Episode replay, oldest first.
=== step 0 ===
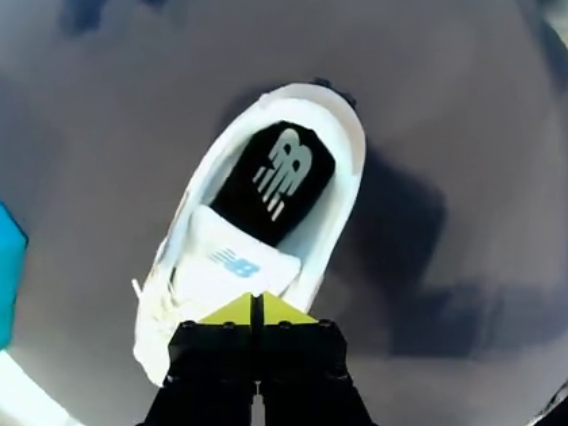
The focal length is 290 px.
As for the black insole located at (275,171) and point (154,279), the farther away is the black insole located at (275,171).
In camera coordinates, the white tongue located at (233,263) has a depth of 139 mm.
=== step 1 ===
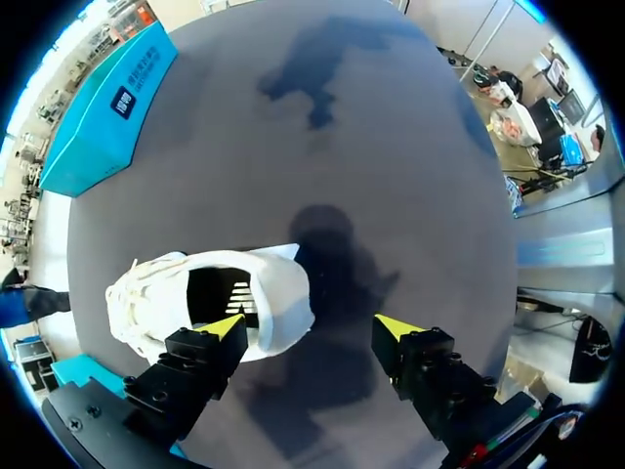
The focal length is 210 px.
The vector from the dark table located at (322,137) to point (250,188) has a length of 108 mm.
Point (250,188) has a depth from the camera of 230 mm.
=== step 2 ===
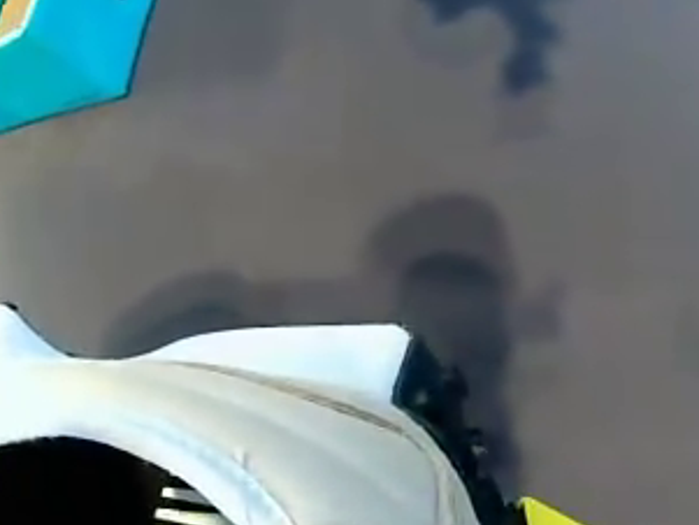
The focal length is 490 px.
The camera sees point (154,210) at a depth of 377 mm.
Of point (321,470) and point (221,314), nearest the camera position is point (321,470).
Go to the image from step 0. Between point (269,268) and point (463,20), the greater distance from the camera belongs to point (463,20).
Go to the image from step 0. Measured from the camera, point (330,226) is 155 mm away.
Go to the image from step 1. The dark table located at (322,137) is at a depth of 234 mm.
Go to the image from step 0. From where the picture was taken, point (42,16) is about 198 mm away.
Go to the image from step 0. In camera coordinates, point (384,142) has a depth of 228 mm.
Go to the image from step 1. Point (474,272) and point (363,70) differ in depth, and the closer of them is point (474,272).
